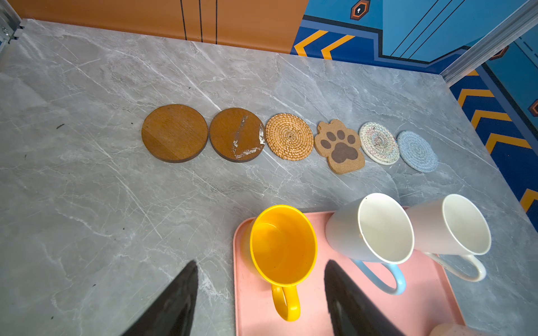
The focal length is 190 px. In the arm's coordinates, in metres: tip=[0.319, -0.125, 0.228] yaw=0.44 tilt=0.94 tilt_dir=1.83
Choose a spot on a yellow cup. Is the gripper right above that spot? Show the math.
Yellow cup: at (282, 247)
Spot straight below the gripper: (227, 267)
Offset right in the picture ~ 0.083 m
Offset up in the picture ~ 0.025 m
Picture right, in the arm's axes = (cos(yaw), sin(yaw)) = (cos(0.44), sin(0.44)) = (0.905, 0.426)
Picture up, in the arm's axes = (-sin(yaw), cos(yaw)) = (-0.426, 0.905)
Move = offset right * picture right + offset up * picture up = 0.083 * (0.905, 0.426) + 0.025 * (-0.426, 0.905) = (0.064, 0.058) m
Target = tip + move = (0.319, -0.125) + (0.064, 0.058) = (0.383, -0.067) m
Length of the move = sqrt(0.064**2 + 0.058**2) = 0.086 m
Lined up (within 0.02 m)? 0.086 >= 0.02, so no
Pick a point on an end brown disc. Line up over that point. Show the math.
End brown disc: at (174, 132)
Spot straight below the gripper: (227, 267)
Offset right in the picture ~ -0.105 m
Offset up in the picture ~ 0.201 m
Picture right, in the arm's axes = (cos(yaw), sin(yaw)) = (cos(0.44), sin(0.44)) = (0.905, 0.426)
Picture up, in the arm's axes = (-sin(yaw), cos(yaw)) = (-0.426, 0.905)
Move = offset right * picture right + offset up * picture up = -0.105 * (0.905, 0.426) + 0.201 * (-0.426, 0.905) = (-0.181, 0.137) m
Target = tip + move = (0.319, -0.125) + (-0.181, 0.137) = (0.138, 0.012) m
Length of the move = sqrt((-0.181)**2 + 0.137**2) = 0.227 m
Already lined up (within 0.02 m)? 0.227 >= 0.02, so no
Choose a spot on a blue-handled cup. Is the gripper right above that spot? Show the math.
Blue-handled cup: at (369, 230)
Spot straight below the gripper: (227, 267)
Offset right in the picture ~ 0.221 m
Offset up in the picture ~ 0.047 m
Picture right, in the arm's axes = (cos(yaw), sin(yaw)) = (cos(0.44), sin(0.44)) = (0.905, 0.426)
Picture up, in the arm's axes = (-sin(yaw), cos(yaw)) = (-0.426, 0.905)
Move = offset right * picture right + offset up * picture up = 0.221 * (0.905, 0.426) + 0.047 * (-0.426, 0.905) = (0.180, 0.137) m
Target = tip + move = (0.319, -0.125) + (0.180, 0.137) = (0.499, 0.012) m
Length of the move = sqrt(0.180**2 + 0.137**2) = 0.226 m
Lined up (within 0.02 m)? 0.226 >= 0.02, so no
